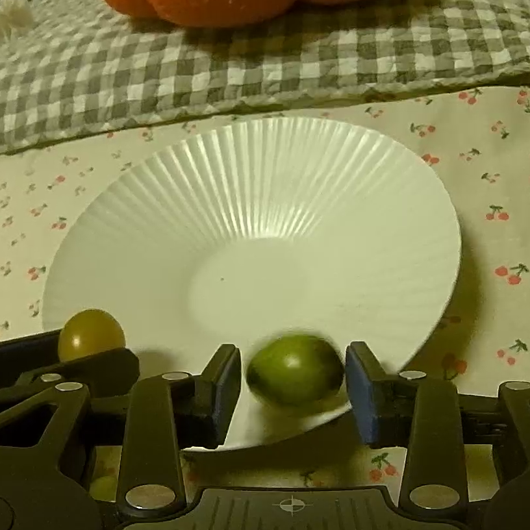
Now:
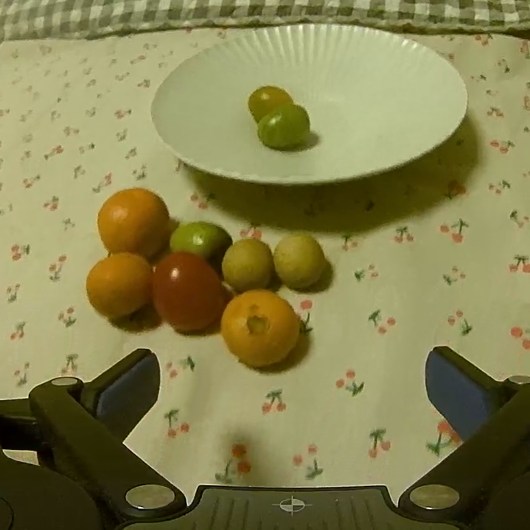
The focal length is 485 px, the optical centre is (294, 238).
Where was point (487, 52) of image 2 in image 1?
[476, 114]
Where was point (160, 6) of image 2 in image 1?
[75, 107]
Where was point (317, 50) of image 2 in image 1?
[253, 160]
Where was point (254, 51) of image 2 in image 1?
[176, 172]
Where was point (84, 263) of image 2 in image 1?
hidden
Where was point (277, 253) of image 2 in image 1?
hidden
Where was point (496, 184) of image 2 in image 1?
[508, 348]
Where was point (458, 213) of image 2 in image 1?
hidden
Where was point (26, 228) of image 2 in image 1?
out of view
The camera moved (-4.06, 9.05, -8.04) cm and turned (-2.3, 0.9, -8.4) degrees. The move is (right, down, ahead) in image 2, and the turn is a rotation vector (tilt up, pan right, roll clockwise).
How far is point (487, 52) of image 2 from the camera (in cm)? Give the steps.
Same point in image 1: (476, 114)
Lens distortion: too large to triangulate
Estimated depth ≈ 39.8 cm
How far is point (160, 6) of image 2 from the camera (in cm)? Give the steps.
Same point in image 1: (75, 107)
Lens distortion: too large to triangulate
Estimated depth ≈ 47.9 cm
